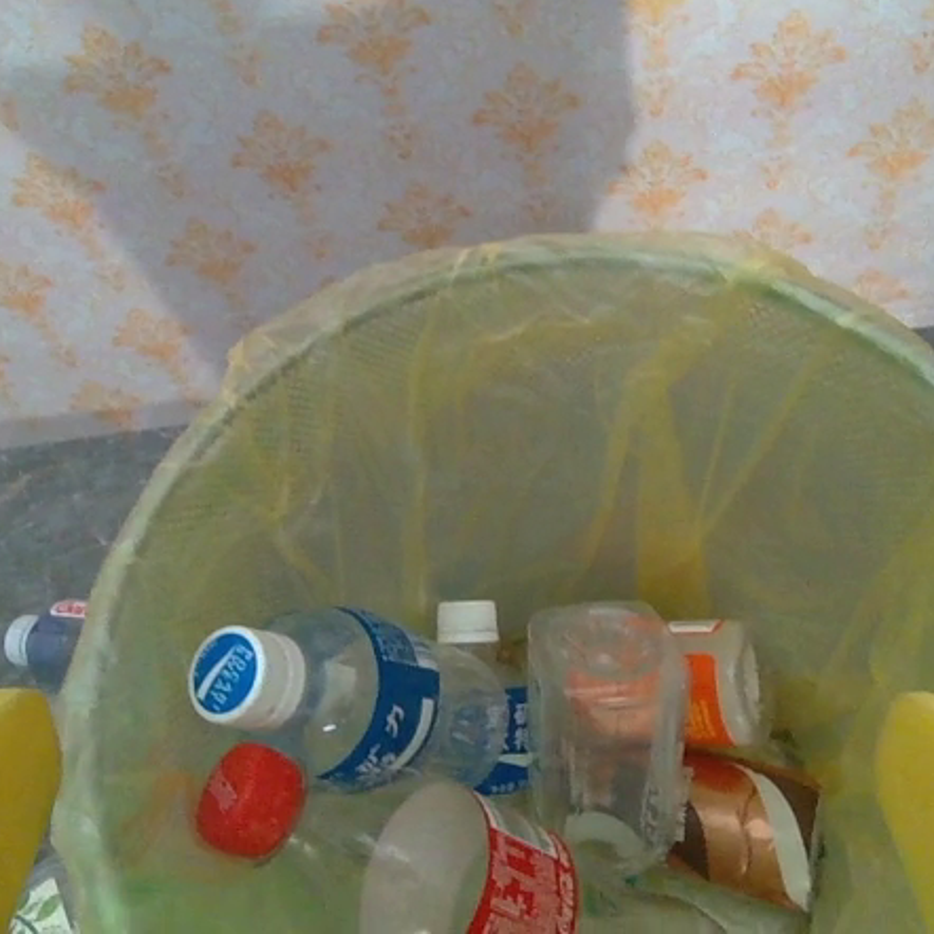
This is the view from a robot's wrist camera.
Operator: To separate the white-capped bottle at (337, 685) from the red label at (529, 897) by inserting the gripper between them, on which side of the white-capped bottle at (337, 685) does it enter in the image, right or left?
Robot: right
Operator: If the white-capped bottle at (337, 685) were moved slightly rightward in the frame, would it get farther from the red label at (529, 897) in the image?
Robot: no
